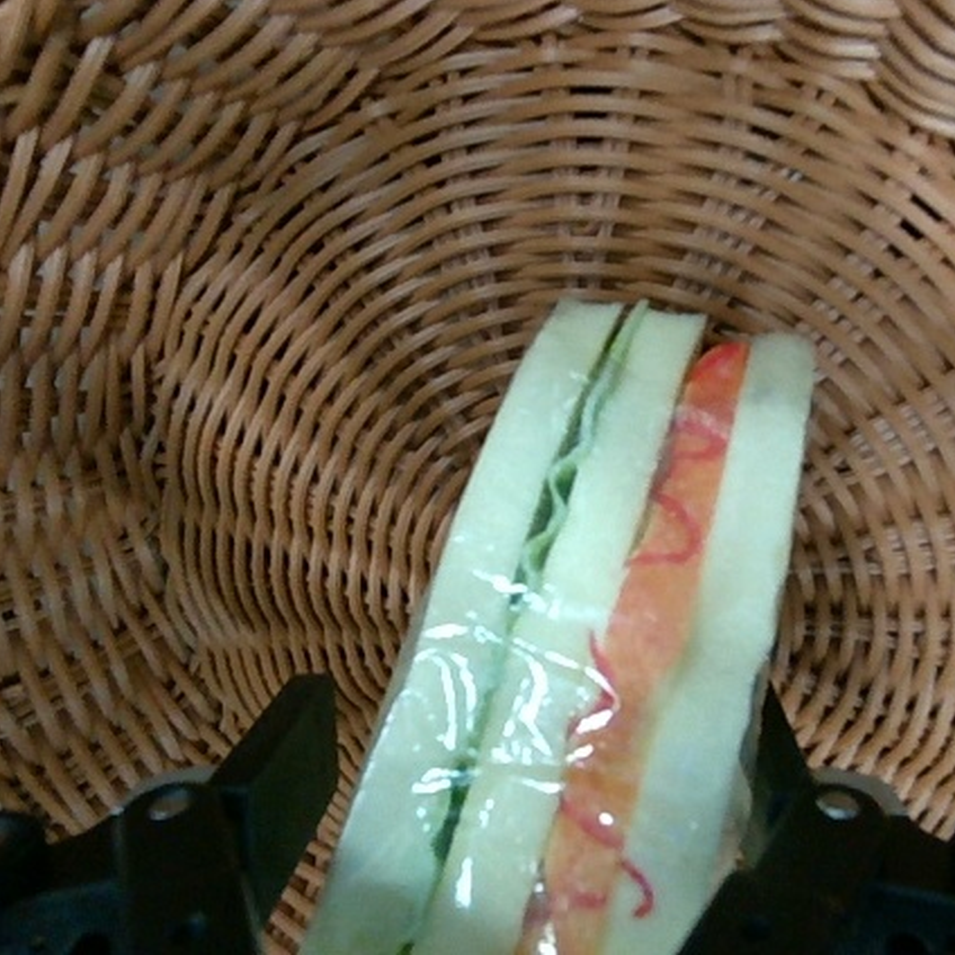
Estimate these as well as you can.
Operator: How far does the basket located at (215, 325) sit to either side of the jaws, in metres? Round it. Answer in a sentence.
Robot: The lateral offset of the basket located at (215, 325) from the gripper fingertips is 0.07 metres to the left.
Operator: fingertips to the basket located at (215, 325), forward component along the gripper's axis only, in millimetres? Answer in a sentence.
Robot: The forward offset of the basket located at (215, 325) from the gripper's fingertips along the gripper's pointing direction is 36 millimetres.
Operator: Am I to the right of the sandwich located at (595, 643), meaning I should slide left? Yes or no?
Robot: no
